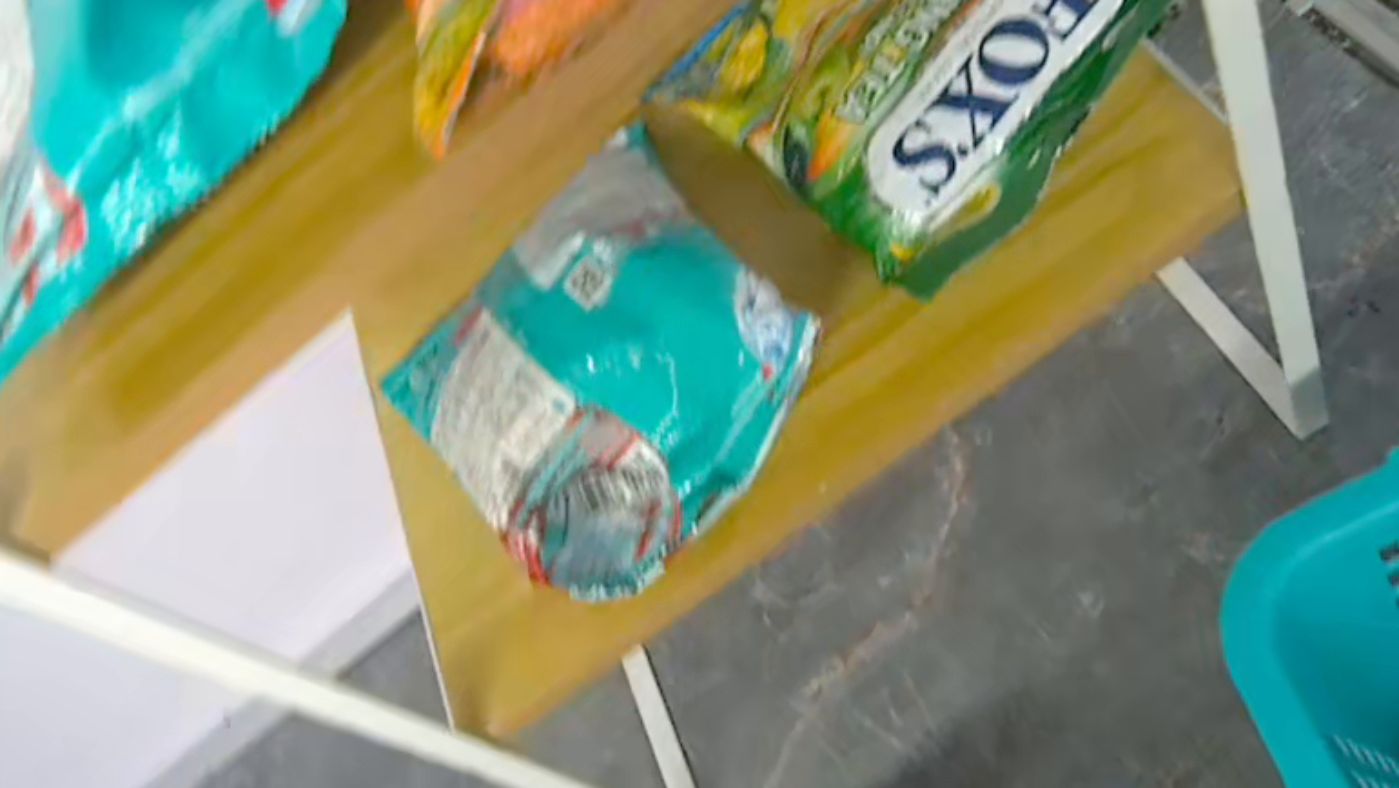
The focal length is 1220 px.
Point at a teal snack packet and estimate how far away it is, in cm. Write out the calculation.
Location: (601, 391)
Opposite edges: (483, 515), (732, 256)
Size in the image = √((732 - 483)² + (515 - 256)²) = 359 px
True size ≈ 10.8 cm
Distance from the camera = focal length · true size / size in the image = 1220 · 10.8 / 359 = 36.7 cm
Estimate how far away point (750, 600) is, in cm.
54.6
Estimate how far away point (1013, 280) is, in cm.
35.7
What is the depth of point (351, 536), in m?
0.647
